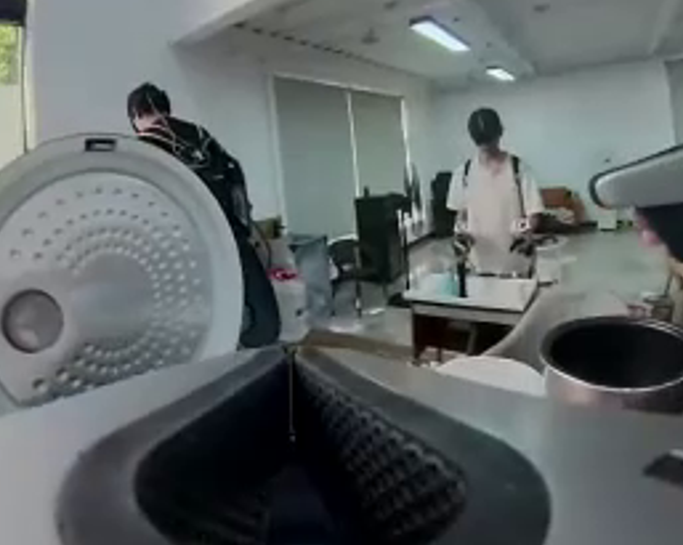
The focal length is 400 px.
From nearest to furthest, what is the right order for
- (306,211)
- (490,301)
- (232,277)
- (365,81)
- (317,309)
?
(232,277)
(490,301)
(317,309)
(306,211)
(365,81)

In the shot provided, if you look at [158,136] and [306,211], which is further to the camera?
[306,211]

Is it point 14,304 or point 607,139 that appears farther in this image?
point 607,139

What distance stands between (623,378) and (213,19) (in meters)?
3.086

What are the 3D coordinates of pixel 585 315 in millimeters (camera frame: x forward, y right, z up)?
(1098, 682, -146)

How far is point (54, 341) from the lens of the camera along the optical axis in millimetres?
271

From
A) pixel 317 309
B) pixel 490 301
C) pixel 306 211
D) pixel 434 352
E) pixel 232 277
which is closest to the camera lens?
pixel 232 277

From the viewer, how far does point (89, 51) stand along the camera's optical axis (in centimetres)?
230.1

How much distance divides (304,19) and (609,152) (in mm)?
4979

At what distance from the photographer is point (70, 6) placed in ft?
6.868

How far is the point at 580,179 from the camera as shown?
5785mm

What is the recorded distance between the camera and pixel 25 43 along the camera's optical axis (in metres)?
2.011

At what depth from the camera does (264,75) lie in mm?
3749

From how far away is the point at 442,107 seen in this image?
6.249m

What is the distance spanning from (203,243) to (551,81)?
680.4cm

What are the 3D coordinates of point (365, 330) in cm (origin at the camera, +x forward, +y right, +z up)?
(373.4, 21.5, -52.7)

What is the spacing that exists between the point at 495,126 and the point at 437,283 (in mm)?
924

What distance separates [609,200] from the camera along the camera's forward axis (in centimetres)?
26.3

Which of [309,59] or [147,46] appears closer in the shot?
[147,46]

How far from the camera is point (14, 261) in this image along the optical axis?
235 mm

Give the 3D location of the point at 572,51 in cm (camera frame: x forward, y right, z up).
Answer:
(489.6, 347.8, 294.8)

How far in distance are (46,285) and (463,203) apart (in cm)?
231.1

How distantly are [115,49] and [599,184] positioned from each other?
3.334 m
